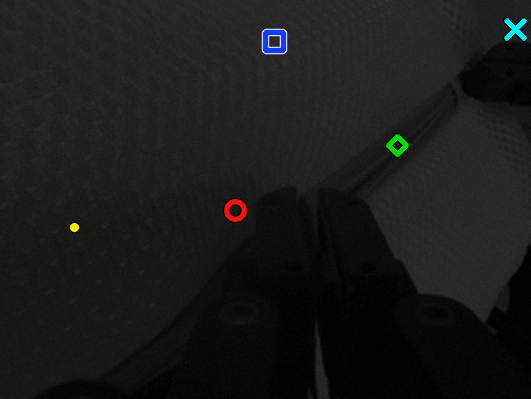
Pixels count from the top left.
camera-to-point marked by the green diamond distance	185 mm
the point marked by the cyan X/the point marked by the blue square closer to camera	The point marked by the blue square
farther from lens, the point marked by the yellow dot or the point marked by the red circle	The point marked by the red circle
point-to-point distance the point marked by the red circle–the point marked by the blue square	49 mm
